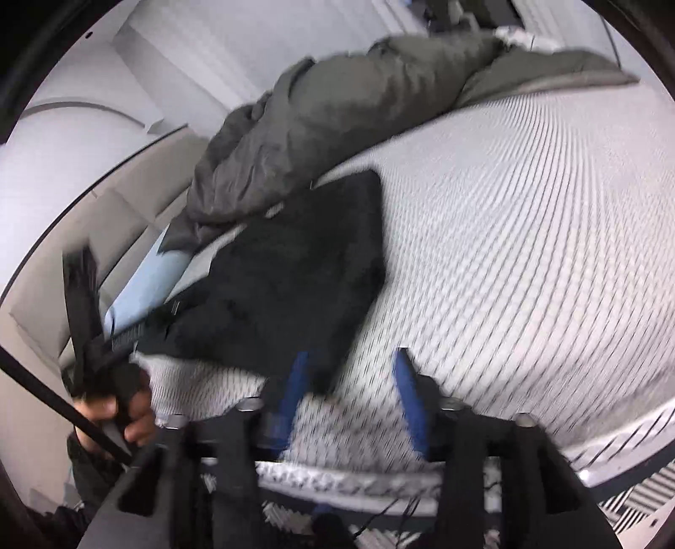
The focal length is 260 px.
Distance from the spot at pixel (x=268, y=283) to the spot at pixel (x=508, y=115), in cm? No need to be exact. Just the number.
46
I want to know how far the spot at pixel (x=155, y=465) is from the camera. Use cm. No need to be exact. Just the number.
5
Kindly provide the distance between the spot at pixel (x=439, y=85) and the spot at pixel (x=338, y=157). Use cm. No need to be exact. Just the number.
28
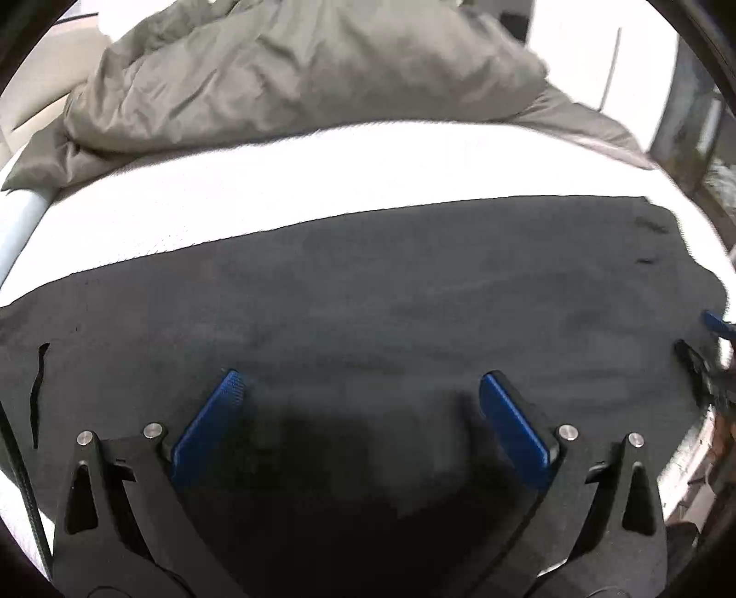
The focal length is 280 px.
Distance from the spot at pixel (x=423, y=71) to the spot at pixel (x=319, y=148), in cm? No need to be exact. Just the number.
21
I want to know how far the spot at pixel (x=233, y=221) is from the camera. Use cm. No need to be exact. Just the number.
25
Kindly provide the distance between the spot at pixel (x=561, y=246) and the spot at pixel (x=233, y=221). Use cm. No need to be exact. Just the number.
30
